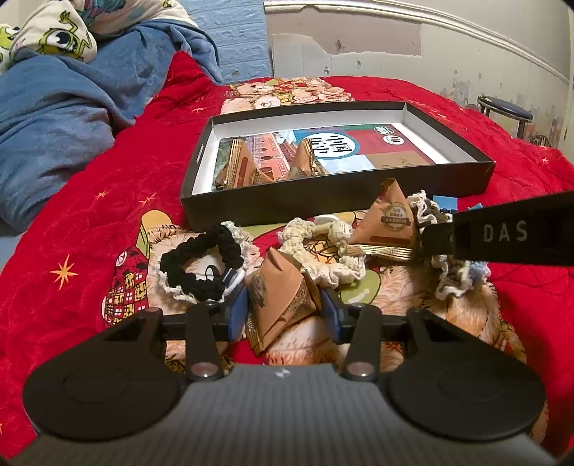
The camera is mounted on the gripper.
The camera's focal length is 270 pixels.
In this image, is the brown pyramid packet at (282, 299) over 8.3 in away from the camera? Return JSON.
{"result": false}
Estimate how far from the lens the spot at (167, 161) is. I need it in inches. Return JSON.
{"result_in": 13.6}
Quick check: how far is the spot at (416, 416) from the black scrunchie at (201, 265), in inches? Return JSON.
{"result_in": 7.3}
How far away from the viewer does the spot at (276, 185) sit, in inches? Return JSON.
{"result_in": 8.3}
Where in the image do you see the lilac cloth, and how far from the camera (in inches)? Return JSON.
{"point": null, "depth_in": null}
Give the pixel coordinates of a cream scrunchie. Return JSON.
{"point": [323, 251]}
